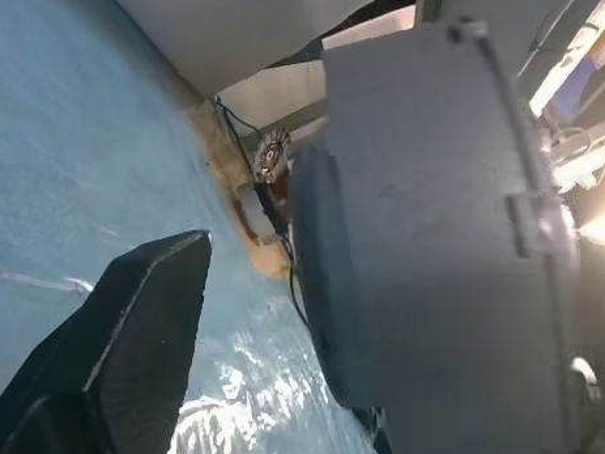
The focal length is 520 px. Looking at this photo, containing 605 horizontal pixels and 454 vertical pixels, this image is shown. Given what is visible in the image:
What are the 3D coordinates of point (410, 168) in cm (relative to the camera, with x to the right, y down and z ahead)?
(1.8, -1.0, 8.3)

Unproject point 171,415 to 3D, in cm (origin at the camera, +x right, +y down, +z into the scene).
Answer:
(-2.1, 3.1, 8.6)

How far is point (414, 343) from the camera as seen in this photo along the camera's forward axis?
0.272 feet

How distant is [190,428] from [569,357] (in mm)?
217

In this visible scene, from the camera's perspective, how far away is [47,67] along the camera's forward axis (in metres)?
0.33

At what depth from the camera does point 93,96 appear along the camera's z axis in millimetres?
381

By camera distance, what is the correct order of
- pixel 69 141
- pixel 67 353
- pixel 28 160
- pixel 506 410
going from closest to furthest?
pixel 67 353, pixel 506 410, pixel 28 160, pixel 69 141

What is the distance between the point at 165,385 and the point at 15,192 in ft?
0.57

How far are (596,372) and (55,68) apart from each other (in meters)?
0.35

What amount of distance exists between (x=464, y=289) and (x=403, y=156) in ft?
0.08

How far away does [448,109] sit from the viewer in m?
0.09

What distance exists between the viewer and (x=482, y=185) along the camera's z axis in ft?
0.26

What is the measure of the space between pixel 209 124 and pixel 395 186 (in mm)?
793

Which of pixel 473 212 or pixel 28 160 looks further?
pixel 28 160

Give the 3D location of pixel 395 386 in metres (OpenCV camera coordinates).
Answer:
(0.016, 0.027, 0.088)

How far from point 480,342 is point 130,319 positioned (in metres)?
0.05

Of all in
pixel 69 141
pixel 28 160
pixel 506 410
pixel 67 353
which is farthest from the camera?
pixel 69 141

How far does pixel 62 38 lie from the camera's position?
0.38 metres

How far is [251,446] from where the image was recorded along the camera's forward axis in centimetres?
31.6

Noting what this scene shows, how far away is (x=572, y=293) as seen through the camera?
76mm

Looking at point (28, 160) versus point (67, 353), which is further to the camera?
point (28, 160)

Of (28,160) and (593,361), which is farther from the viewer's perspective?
(28,160)

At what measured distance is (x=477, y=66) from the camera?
90mm
